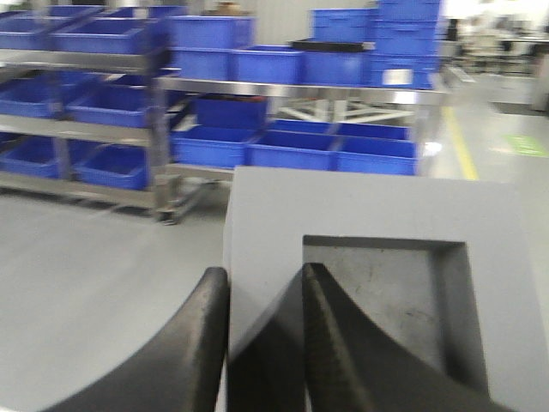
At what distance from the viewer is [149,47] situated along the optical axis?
2301 mm

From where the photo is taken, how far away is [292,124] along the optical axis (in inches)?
107.87

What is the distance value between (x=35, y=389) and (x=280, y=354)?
1618mm

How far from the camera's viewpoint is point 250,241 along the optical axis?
120 millimetres

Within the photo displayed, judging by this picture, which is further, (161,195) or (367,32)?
(161,195)

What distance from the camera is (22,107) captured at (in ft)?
8.640

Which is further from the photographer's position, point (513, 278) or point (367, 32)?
point (367, 32)

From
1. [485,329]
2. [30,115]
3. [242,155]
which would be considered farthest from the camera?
[30,115]

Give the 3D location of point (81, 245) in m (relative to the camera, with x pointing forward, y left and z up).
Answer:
(2.283, 0.987, -0.311)

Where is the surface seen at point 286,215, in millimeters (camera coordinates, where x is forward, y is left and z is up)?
(127, -6, -8)

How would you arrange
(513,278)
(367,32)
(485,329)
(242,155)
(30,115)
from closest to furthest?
(485,329) < (513,278) < (367,32) < (242,155) < (30,115)

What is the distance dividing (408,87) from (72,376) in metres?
1.858

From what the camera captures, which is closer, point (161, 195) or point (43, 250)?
point (43, 250)

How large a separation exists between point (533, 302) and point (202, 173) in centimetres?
227.1

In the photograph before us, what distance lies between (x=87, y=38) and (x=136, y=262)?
1.237 metres

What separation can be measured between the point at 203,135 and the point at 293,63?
823mm

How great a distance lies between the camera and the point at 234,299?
114 millimetres

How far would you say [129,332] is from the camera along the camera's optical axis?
1657 millimetres

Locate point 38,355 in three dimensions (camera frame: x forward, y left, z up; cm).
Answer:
(154.5, 82.5, -60.8)

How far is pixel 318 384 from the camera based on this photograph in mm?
98

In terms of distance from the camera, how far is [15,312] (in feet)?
5.798

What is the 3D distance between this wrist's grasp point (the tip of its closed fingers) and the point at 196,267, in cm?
203.4

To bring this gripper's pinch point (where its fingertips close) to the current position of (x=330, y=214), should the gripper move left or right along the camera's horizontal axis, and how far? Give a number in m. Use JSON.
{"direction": "right", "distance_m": 0.020}

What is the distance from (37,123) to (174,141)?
3.062 ft

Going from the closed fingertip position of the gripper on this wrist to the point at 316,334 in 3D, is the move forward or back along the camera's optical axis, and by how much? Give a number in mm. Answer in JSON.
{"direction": "back", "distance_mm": 22}

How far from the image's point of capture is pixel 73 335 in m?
1.644

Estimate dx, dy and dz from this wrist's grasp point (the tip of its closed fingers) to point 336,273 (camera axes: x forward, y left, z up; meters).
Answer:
(0.018, -0.023, 0.002)
